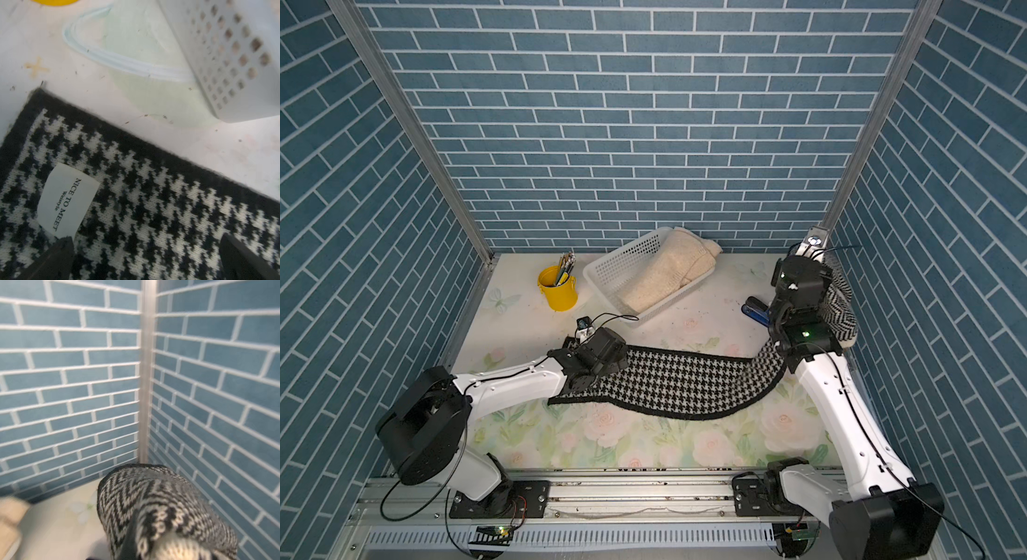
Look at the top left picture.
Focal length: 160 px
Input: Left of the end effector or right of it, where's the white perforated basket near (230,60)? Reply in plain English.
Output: Relative to my fingers, the white perforated basket near (230,60) is on my right.
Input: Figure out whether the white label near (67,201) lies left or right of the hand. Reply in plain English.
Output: From the hand's current position, the white label near (67,201) is to the left.
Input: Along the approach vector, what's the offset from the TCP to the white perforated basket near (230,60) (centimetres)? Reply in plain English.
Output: In the gripper's forward direction, the gap from the tips to the white perforated basket near (230,60) measures 6.1 centimetres.
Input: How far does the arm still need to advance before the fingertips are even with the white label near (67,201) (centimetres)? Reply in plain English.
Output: Only counting the approach direction, the white label near (67,201) is forward of the fingertip plane by 4.2 centimetres.
